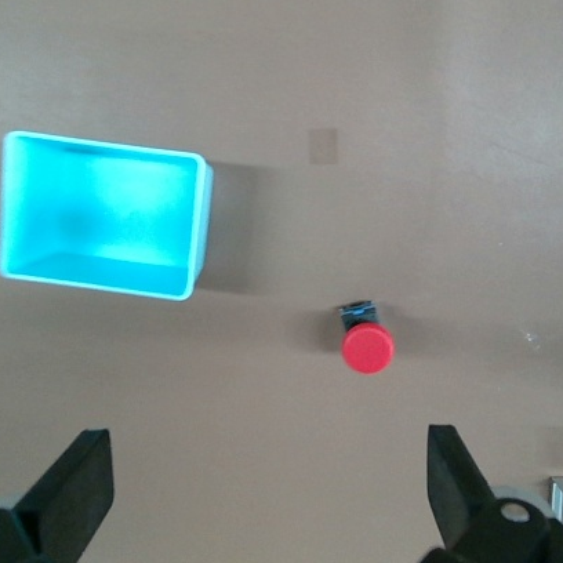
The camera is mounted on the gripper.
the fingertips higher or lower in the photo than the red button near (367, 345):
lower
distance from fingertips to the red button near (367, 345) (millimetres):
242
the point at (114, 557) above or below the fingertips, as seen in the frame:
below
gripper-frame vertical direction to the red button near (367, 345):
down
